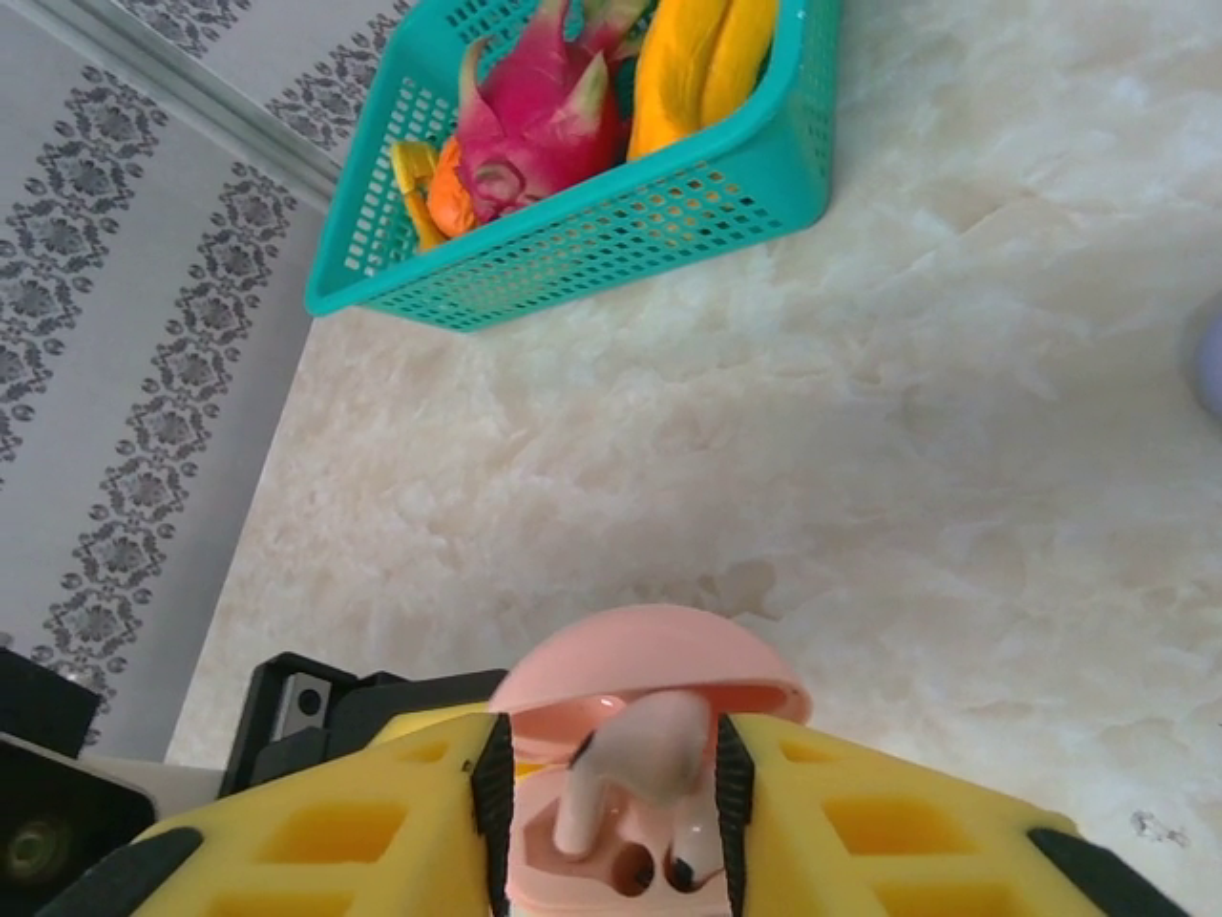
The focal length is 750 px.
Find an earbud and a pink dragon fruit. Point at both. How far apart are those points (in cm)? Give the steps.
Earbud: at (646, 749), depth: about 9.9 cm
Pink dragon fruit: at (541, 128), depth: about 42.2 cm
Gap in the image plane: about 23.2 cm
Depth gap = 42.2 - 9.9 = 32.3 cm
Total distance = sqrt(gap in the image plane^2 + depth gap^2) = sqrt(23.2^2 + 32.3^2) = 39.8 cm
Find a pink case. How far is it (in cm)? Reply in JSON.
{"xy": [621, 654], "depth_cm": 10.7}
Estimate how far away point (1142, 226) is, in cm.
27.8
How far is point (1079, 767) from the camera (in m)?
0.233
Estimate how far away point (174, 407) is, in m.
0.686
